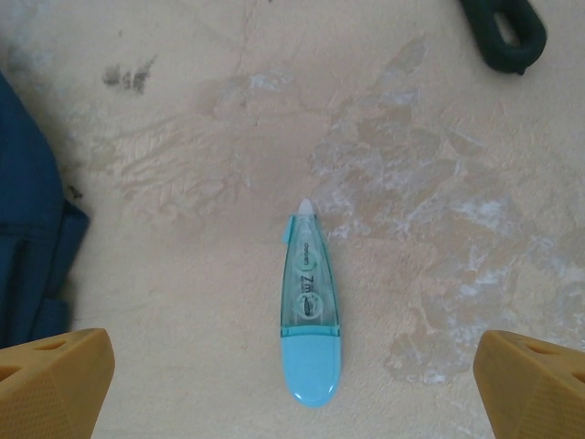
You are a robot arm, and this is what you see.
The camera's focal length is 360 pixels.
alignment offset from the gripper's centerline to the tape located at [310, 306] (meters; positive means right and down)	0.008, 0.036
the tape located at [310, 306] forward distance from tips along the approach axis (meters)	0.058
